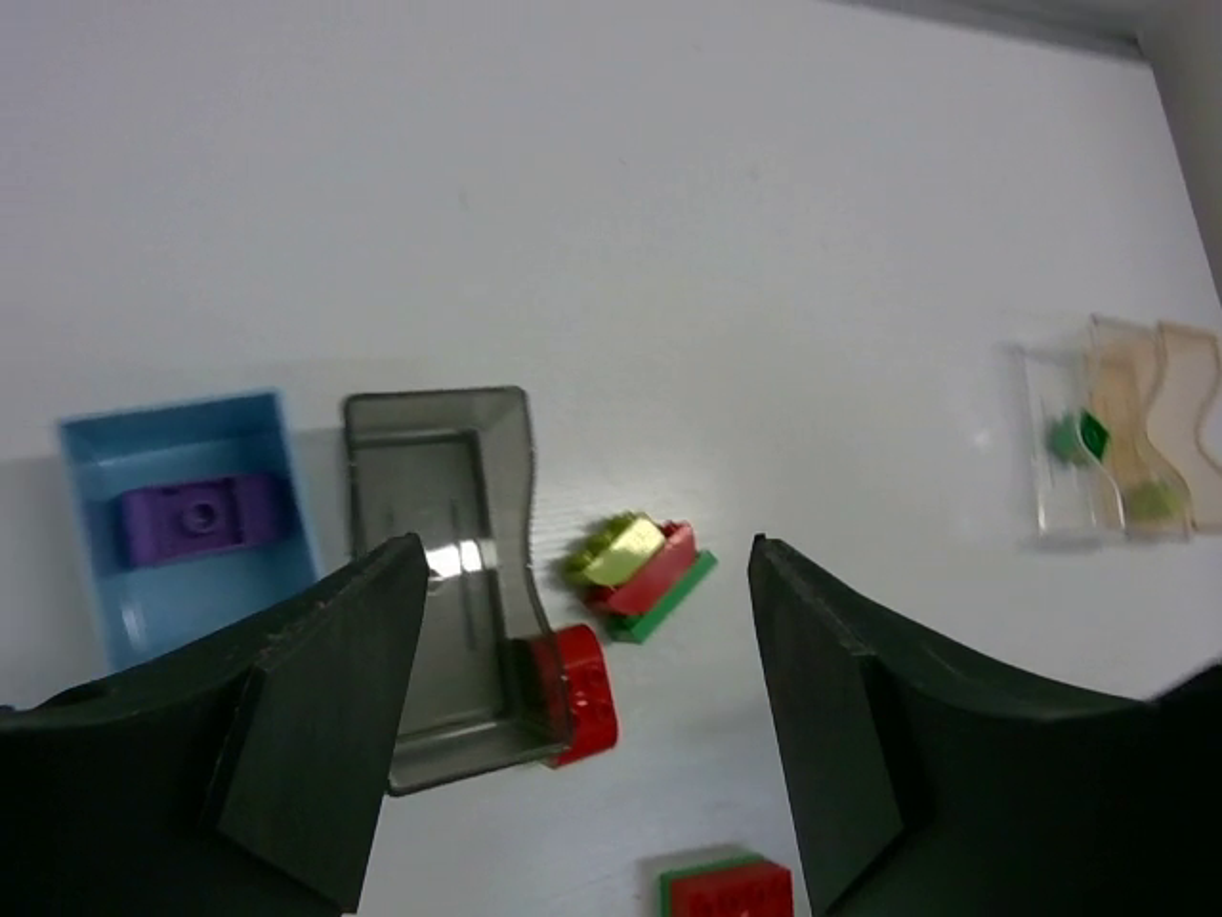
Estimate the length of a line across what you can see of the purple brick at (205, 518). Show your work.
True span: about 3.1 cm
Edge pixels: (199, 481), (212, 553)
Apparent span = sqrt((212 - 199)^2 + (553 - 481)^2) = 73 px
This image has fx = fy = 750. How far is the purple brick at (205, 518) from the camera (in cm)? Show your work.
Depth = focal length * true span / apparent span = 750 * 3.1 / 73 = 31.8 cm
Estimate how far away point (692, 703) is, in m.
0.417
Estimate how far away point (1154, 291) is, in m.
0.696
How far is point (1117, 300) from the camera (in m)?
0.667
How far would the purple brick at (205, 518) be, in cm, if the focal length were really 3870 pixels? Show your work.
Depth = focal length * true span / apparent span = 3870 * 3.1 / 73 = 164.3 cm
